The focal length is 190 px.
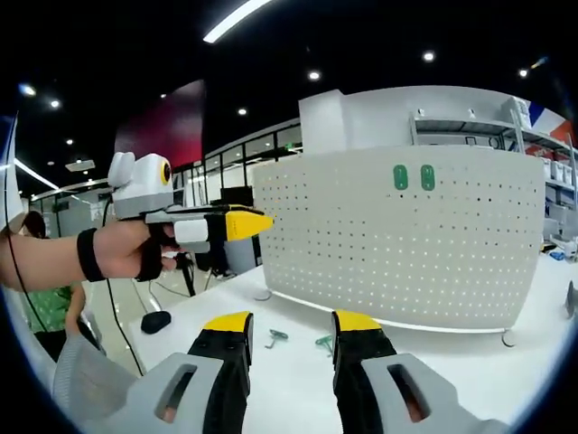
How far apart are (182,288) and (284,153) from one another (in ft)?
10.707

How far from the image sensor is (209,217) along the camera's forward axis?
0.177 meters

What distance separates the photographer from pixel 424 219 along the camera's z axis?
278mm

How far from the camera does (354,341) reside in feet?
0.219

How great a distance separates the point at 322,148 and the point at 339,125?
1.420ft

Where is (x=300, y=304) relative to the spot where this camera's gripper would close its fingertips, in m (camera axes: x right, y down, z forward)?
(0.011, 0.164, 0.359)

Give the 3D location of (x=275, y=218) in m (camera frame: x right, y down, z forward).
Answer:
(-0.041, -0.013, 0.488)

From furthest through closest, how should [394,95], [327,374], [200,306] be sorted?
[394,95] → [200,306] → [327,374]

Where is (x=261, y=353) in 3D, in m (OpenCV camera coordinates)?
(-0.060, 0.256, 0.311)

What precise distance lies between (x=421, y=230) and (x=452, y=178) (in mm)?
112

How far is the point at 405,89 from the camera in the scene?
1886 mm

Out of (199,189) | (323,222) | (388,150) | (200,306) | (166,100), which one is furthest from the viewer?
(199,189)

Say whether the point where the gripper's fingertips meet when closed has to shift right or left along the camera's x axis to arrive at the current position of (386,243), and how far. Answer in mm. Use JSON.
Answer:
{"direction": "right", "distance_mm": 168}

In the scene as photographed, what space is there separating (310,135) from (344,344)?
117.57 inches

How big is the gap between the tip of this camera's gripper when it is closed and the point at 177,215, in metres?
0.147

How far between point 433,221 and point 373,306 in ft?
0.721

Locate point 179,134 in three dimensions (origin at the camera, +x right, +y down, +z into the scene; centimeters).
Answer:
(-40.6, -32.2, 54.6)

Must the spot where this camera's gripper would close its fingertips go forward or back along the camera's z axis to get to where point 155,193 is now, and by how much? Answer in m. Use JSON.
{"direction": "forward", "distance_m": 0.030}

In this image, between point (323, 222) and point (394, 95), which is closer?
point (323, 222)

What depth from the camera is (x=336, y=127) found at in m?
2.432

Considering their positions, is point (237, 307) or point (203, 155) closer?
point (237, 307)

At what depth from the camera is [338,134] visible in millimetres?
2436

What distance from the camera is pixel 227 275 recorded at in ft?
8.075

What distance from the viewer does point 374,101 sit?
2225 mm

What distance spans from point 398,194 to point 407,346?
0.977 ft

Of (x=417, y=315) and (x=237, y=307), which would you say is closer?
(x=417, y=315)

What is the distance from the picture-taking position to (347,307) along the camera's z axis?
407mm
